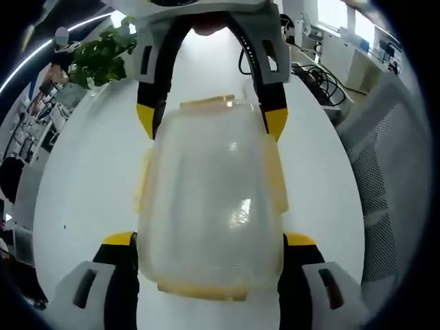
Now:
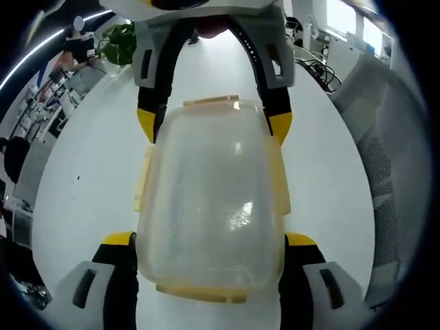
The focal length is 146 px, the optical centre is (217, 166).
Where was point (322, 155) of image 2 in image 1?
[315, 231]
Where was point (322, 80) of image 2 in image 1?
[322, 90]
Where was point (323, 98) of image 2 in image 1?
[327, 132]
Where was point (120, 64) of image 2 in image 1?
[96, 84]
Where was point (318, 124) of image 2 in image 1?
[318, 181]
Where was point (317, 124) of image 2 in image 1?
[317, 183]
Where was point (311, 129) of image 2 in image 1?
[307, 193]
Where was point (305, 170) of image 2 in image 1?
hidden
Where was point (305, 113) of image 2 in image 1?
[303, 165]
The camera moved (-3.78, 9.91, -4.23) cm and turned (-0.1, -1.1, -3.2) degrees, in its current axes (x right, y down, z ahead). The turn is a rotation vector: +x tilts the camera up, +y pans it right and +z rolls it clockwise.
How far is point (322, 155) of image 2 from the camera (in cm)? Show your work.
Match in image 1: (315, 231)
Lens distortion: too large to triangulate
Depth by eye ≈ 17.1 cm
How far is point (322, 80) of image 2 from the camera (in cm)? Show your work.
Match in image 1: (322, 90)
Lens distortion: too large to triangulate
Depth by eye ≈ 38.3 cm
